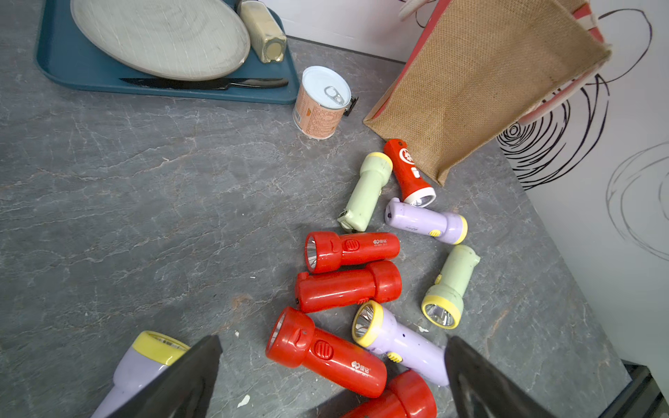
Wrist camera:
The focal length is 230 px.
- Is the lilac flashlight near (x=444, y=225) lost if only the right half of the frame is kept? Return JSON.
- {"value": "no"}
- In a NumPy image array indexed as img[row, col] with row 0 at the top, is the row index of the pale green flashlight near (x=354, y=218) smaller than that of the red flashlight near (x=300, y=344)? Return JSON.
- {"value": "yes"}
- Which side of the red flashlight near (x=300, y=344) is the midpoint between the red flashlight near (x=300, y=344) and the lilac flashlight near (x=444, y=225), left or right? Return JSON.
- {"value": "right"}
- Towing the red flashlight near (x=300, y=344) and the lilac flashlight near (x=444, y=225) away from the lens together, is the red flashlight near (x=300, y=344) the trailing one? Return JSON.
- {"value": "yes"}
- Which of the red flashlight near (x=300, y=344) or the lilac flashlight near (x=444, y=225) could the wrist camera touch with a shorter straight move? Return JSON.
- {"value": "the red flashlight"}
